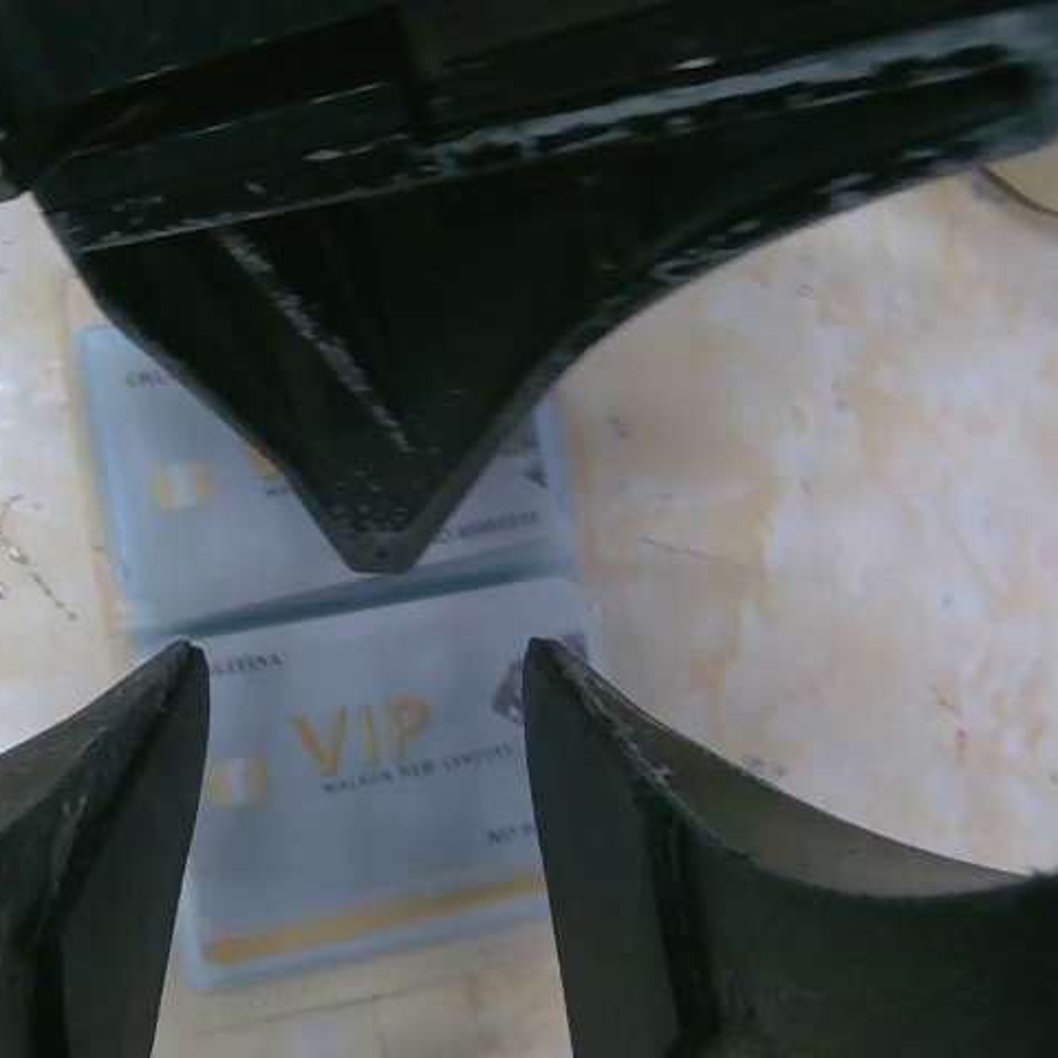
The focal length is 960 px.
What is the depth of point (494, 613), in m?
0.195
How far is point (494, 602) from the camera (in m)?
0.195
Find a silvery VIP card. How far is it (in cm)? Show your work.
Location: (366, 854)
Edge pixels: (352, 613), (412, 944)
Size in pixels = sqrt((412 - 352)^2 + (944 - 613)^2) = 336 px
Actual size ≈ 6.6 cm
Distance from the camera = focal length * actual size / size in pixels = 960 * 6.6 / 336 = 18.9 cm
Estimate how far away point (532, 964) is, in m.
0.211
